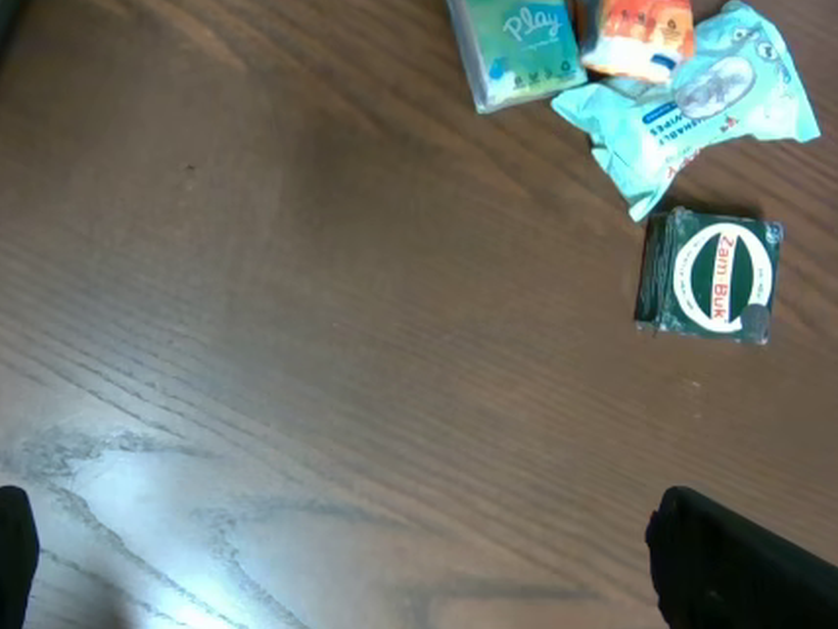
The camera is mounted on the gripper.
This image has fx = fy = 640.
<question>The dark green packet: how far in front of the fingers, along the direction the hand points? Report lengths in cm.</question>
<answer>approx. 22.9 cm</answer>
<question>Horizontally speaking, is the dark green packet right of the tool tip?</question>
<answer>yes</answer>
